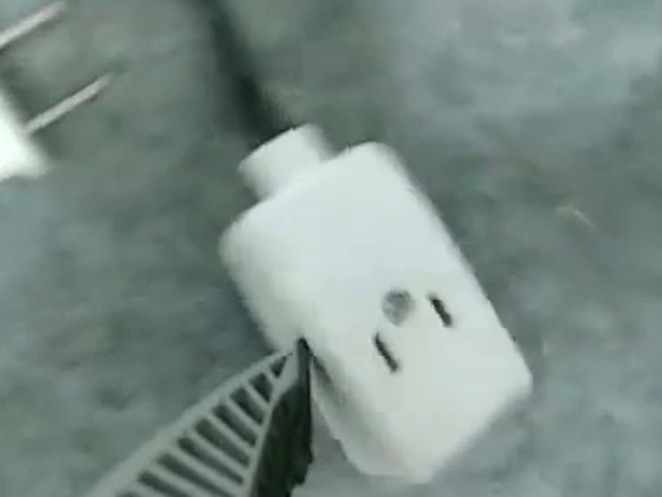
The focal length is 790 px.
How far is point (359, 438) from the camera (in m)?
0.13
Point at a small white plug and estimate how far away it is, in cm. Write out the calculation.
Position in the image: (344, 262)
Endpoints: (265, 145), (466, 446)
Size in the image = √((466 - 265)² + (446 - 145)²) = 362 px
True size ≈ 5.8 cm
Distance from the camera = focal length × true size / size in the image = 790 × 5.8 / 362 = 12.7 cm
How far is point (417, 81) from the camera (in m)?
0.15
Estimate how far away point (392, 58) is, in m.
0.15
